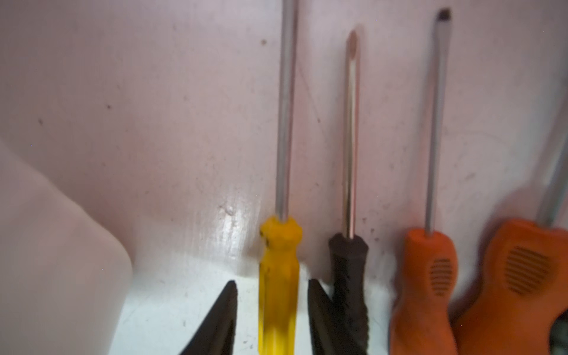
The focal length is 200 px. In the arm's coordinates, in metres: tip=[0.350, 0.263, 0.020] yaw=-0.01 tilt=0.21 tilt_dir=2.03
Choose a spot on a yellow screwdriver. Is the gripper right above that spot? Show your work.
Yellow screwdriver: at (278, 264)
Going straight down, the gripper lands at: (278, 290)
Offset right in the picture ≈ 0.001 m
Offset up in the picture ≈ 0.020 m
Picture right, in the arm's axes = (cos(yaw), sin(yaw)) = (cos(-0.01), sin(-0.01)) = (1.000, -0.010)
Picture up, in the arm's axes = (-sin(yaw), cos(yaw)) = (0.010, 1.000)
Move = offset right × picture right + offset up × picture up = 0.001 × (1.000, -0.010) + 0.020 × (0.010, 1.000) = (0.001, 0.020) m
New position = tip + move = (0.350, 0.263) + (0.001, 0.020) = (0.351, 0.283) m
Distance to move = √(0.001² + 0.020²) = 0.02002 m
Lined up (within 0.02 m)? 0.02002 ≥ 0.02, so no
